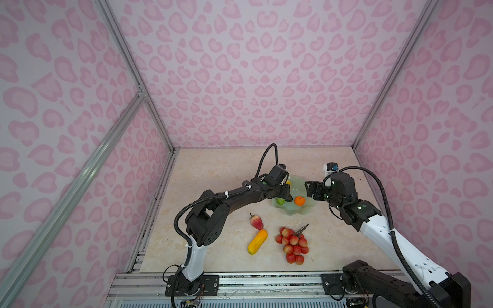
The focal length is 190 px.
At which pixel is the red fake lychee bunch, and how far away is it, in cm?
(295, 245), 79.6 cm
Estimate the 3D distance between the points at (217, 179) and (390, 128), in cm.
94.4
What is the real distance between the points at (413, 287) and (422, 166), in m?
0.527
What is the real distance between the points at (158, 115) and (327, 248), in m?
1.091
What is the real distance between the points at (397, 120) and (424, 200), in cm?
38.3
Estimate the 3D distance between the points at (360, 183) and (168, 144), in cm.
116.6
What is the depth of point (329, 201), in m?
0.677
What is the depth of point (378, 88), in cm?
97.2
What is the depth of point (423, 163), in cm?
79.5
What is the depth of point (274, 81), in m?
0.952
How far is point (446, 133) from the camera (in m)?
0.696
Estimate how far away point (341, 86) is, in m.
0.969
